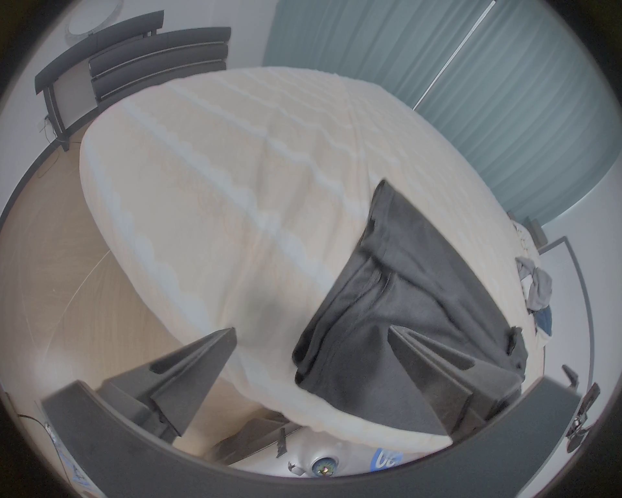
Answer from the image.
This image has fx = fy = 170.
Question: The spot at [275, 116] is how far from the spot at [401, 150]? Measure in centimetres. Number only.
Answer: 24.0

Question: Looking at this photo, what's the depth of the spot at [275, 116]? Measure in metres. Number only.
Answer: 0.182

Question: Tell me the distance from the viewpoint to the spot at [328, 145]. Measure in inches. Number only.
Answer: 7.3

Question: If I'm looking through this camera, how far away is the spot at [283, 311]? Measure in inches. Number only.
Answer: 3.8

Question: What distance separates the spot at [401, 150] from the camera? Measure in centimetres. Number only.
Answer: 27.1

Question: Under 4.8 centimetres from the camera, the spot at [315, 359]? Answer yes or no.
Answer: No

